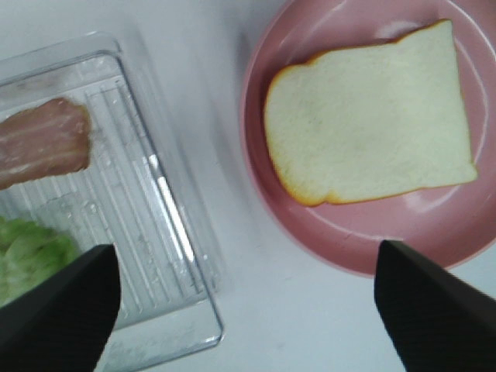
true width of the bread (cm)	12.9
